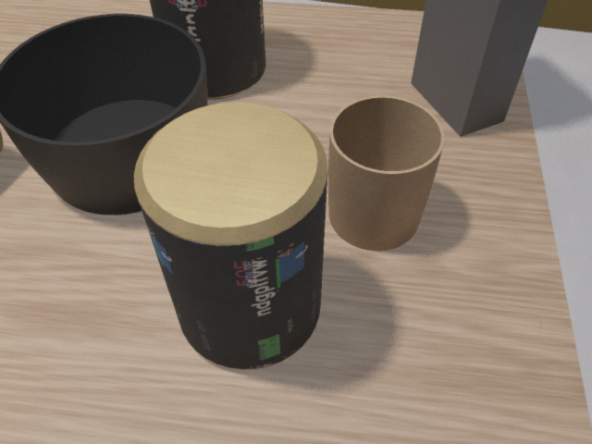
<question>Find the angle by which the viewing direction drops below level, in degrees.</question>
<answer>Roughly 51 degrees</answer>
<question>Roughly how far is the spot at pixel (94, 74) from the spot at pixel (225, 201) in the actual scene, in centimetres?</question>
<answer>Roughly 22.5 cm</answer>
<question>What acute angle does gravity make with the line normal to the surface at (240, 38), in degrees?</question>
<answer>Roughly 90 degrees</answer>
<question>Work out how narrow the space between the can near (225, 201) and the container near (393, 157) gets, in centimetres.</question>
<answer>Roughly 2.9 cm</answer>
